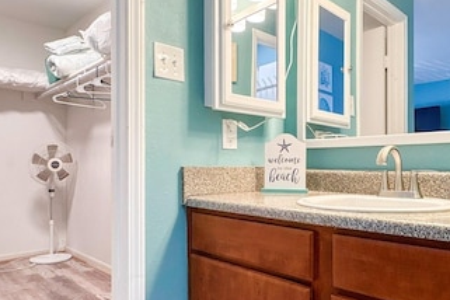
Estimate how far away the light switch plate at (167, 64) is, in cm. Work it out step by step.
Edge pixels: (168, 44), (168, 80)
Actual span ≈ 13.1 cm
Span in pixels = 80 − 44 = 36 px
Focal length ≈ 350 px
Depth = focal length × actual span / span in pixels = 350 × 13.1 / 36 = 127.4 cm
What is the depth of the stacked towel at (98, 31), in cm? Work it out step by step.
Edge pixels: (106, 11), (106, 56)
Actual span ≈ 28.3 cm
Span in pixels = 56 − 11 = 45 px
Depth = focal length × actual span / span in pixels = 350 × 28.3 / 45 = 220.1 cm
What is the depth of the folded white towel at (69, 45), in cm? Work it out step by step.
Edge pixels: (45, 50), (86, 41)
Actual span ≈ 31.9 cm
Span in pixels = √((86 − 45)² + (50 − 41)²) = 42 px
Depth = focal length × actual span / span in pixels = 350 × 31.9 / 42 = 265.8 cm
